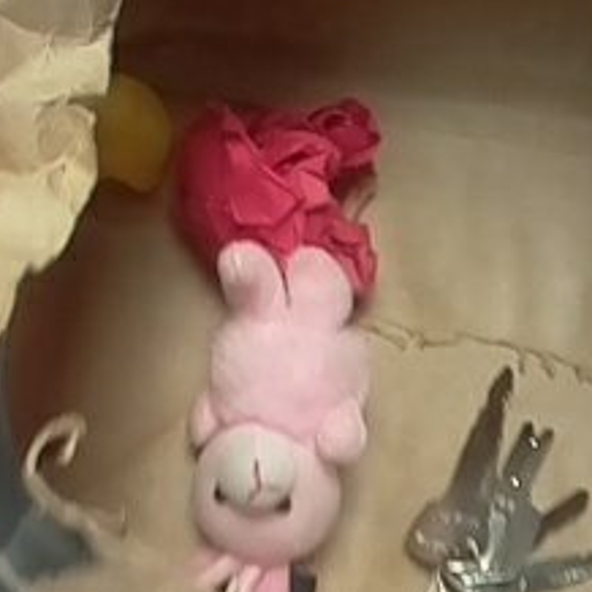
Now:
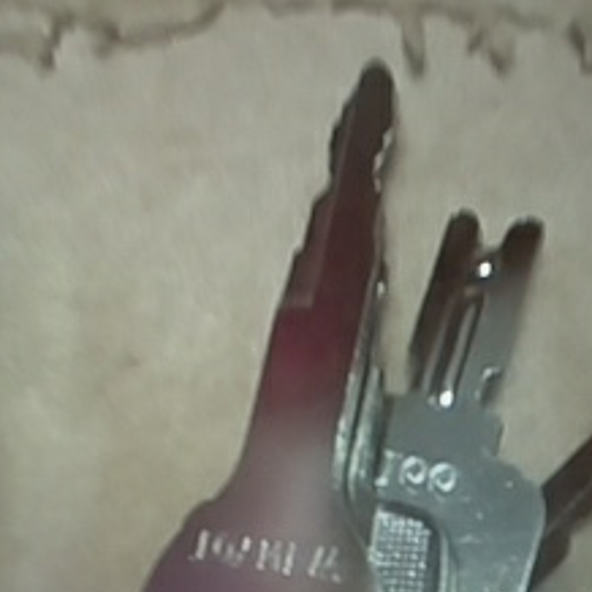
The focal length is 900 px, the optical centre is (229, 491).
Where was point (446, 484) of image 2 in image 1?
[511, 507]
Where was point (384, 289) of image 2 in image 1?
[500, 443]
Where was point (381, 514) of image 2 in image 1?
[492, 511]
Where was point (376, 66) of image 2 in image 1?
[508, 367]
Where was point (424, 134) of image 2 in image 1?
[520, 393]
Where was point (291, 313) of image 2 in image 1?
[470, 446]
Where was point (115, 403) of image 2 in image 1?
[406, 463]
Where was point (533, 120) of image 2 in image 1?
[557, 395]
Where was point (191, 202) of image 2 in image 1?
[441, 402]
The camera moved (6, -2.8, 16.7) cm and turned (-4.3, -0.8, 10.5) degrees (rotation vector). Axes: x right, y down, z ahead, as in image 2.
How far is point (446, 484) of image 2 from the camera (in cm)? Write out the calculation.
In image 1: (511, 507)
Lens distortion: small
With the camera's turn undone = (511, 507) rotated by (4.3, 0.8, -10.5) degrees = (518, 386)
Disparity in y = 386 - 484 = -98 px
Pixels from centre = 386 - 491 = -105 px
Depth = (focal length · move down - pixels from centre · move ahead) / disparity = (900 · (-2.8) - (-105) · 16.7) / (-98) = (-2520 - (-1753.5)) / (-98) = -766.5 / (-98) = 7.8 cm
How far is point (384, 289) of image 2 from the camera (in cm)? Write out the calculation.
In image 1: (500, 443)
Lens distortion: small
With the camera's turn undone = (500, 443) rotated by (4.3, 0.8, -10.5) degrees = (496, 324)
Disparity in x = 496 - 384 = 112 px
Pixels from centre = 496 - 229 = 267 px
Depth = (focal length · move right - pixels from centre · move ahead) / disparity = (900 · 6 - 267 · 16.7) / 112 = (5400 - 4458.9) / 112 = 941.1 / 112 = 8.4 cm
